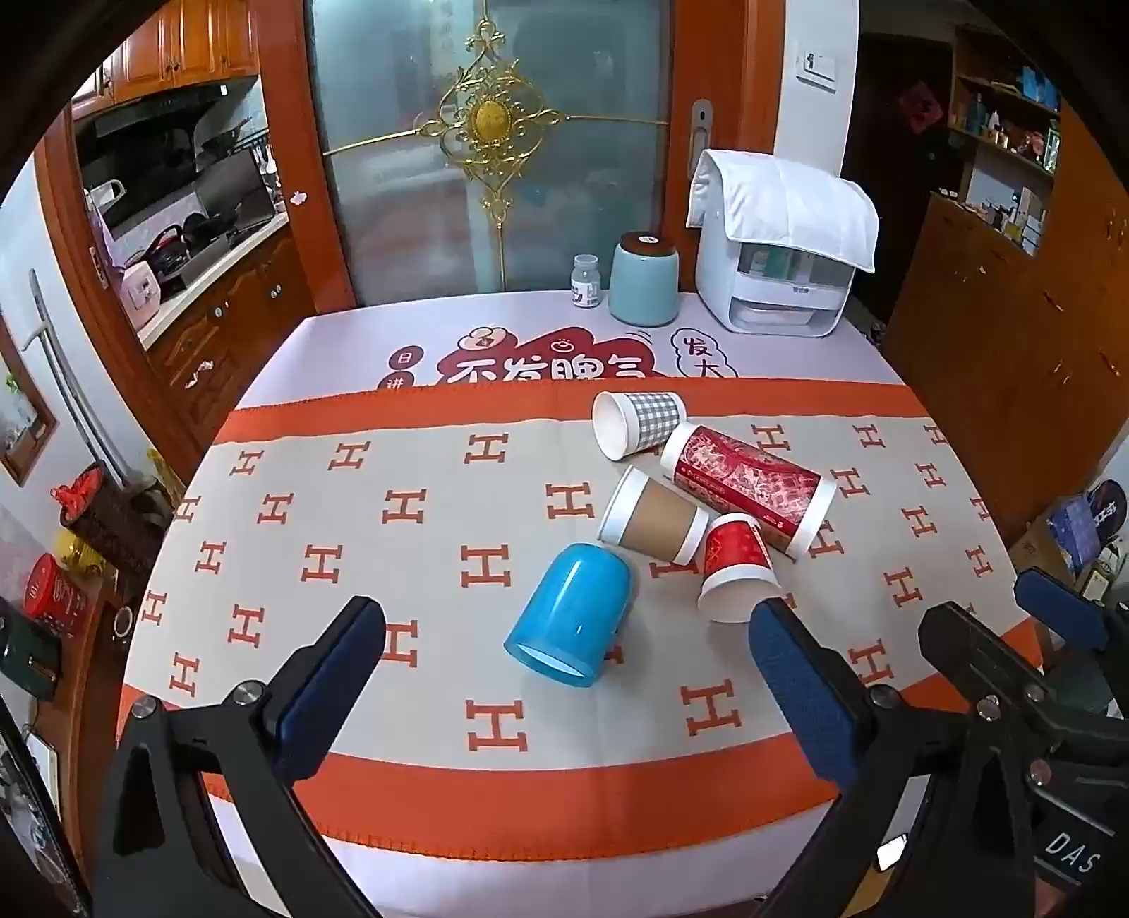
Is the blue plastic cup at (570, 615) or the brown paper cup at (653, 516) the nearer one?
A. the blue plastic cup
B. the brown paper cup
A
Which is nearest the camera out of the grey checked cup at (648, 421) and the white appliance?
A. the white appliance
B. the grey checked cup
B
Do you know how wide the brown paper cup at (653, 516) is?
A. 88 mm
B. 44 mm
A
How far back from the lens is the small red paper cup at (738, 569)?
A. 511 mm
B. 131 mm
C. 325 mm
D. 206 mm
C
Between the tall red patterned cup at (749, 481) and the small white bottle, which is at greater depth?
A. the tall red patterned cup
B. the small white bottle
B
